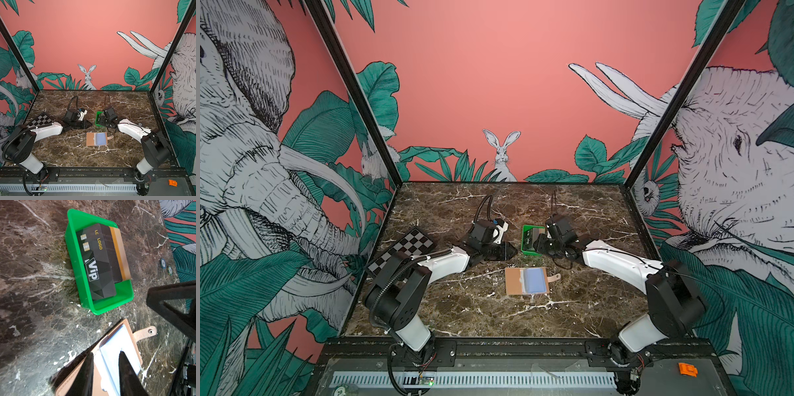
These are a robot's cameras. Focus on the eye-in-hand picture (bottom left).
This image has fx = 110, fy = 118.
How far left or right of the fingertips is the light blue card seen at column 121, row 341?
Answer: About 1.2 inches to the right.
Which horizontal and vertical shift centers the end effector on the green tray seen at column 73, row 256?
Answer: Translate 1.6 inches to the left and 2.5 inches up.
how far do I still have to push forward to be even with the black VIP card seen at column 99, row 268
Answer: 3.9 inches ahead.
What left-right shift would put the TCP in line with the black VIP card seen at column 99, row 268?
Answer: Roughly 0.3 inches to the left.
